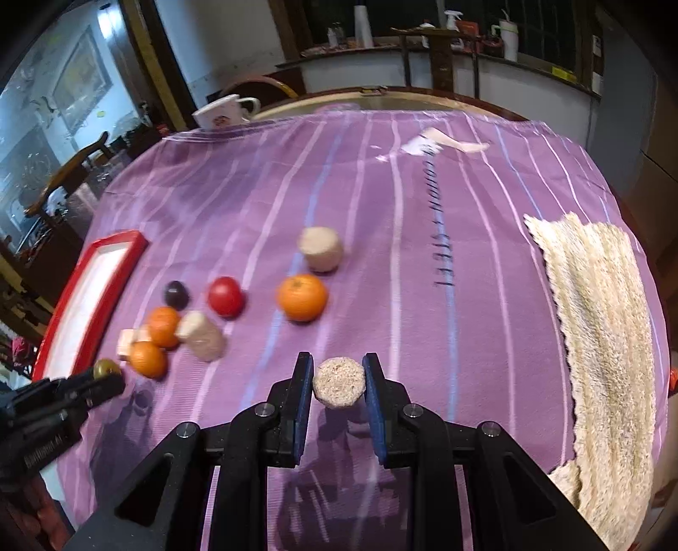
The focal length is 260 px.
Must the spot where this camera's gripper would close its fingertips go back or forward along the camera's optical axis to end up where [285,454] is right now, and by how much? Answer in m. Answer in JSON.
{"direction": "back", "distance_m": 0.065}

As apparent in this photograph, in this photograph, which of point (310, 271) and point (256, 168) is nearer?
point (310, 271)

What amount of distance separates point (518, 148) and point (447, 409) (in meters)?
0.37

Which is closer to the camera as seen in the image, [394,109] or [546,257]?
[546,257]

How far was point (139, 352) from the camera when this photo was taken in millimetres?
166

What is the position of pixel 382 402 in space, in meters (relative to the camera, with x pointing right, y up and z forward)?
(0.016, -0.038, 0.084)

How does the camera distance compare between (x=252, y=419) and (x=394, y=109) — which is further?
(x=394, y=109)

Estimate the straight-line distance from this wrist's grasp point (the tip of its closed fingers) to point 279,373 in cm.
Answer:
5.7

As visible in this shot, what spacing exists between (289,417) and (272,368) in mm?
99

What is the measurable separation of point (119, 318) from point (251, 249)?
192 mm

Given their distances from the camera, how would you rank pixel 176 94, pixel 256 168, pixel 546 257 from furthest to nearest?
pixel 176 94, pixel 256 168, pixel 546 257

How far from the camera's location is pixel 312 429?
142mm

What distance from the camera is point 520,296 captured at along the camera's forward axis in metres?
0.16

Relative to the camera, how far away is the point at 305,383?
0.312 ft

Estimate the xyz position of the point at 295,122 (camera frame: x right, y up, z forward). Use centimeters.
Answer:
(-7.1, 31.1, 40.0)

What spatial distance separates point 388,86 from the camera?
0.65 metres

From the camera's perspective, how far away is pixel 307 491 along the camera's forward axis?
0.393ft

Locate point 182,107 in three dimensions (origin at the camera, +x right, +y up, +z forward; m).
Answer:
(-1.042, 1.266, 1.211)

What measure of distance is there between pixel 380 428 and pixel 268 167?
0.34 meters

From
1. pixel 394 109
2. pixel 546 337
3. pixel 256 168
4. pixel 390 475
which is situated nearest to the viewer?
pixel 390 475

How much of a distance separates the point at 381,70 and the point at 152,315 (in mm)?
1545

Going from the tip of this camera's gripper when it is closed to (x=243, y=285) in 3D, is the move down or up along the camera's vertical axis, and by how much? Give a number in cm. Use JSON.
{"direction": "up", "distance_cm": 4.3}

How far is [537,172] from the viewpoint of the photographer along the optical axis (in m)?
0.25

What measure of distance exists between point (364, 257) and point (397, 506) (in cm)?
17.7

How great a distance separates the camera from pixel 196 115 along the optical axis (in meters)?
0.38

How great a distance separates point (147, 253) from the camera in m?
0.28

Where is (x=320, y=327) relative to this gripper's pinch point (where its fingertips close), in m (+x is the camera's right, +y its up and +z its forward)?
(-0.011, 0.012, 0.051)
